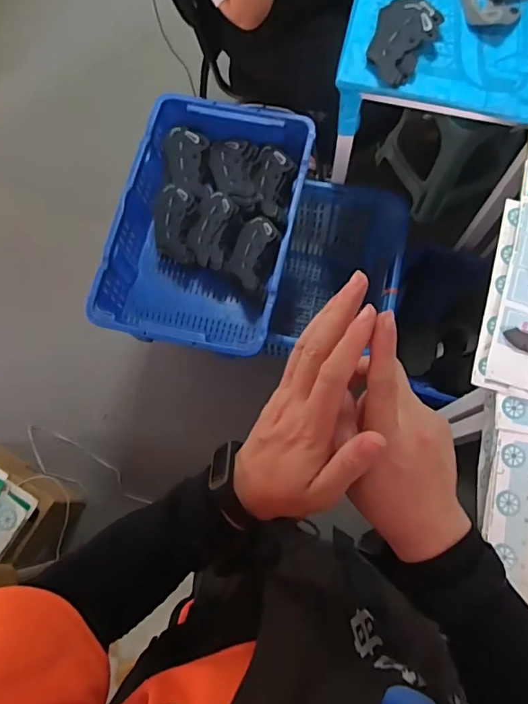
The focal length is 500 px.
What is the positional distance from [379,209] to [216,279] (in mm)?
568

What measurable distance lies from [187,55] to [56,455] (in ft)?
4.659

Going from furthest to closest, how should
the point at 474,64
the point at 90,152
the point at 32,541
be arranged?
the point at 90,152 > the point at 32,541 > the point at 474,64

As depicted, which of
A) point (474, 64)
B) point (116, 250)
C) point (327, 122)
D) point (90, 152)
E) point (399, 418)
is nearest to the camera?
point (399, 418)

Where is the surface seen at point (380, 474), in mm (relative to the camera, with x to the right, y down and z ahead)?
(79, 84, 339)

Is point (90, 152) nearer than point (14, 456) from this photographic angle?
No

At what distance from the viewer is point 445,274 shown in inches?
60.98

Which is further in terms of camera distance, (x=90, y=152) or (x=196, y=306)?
(x=90, y=152)

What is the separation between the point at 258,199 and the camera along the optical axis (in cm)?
135.5

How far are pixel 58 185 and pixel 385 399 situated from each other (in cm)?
224.4

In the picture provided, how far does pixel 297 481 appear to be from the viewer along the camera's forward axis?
342 mm

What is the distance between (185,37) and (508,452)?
1593mm

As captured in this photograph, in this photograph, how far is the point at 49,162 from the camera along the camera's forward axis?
2167 mm

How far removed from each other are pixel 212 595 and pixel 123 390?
1320 mm

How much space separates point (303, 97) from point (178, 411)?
120.3 centimetres

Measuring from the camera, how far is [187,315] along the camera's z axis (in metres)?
1.385

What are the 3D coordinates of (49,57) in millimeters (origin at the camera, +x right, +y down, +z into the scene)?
(-904, -1242, 2098)

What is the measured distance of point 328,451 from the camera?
0.339 meters

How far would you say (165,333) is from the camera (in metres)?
1.201

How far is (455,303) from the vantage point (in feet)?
5.027

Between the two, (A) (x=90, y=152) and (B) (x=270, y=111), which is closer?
(B) (x=270, y=111)

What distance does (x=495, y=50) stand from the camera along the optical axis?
1.116m

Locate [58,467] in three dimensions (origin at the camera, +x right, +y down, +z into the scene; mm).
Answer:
(-687, 385, 1665)
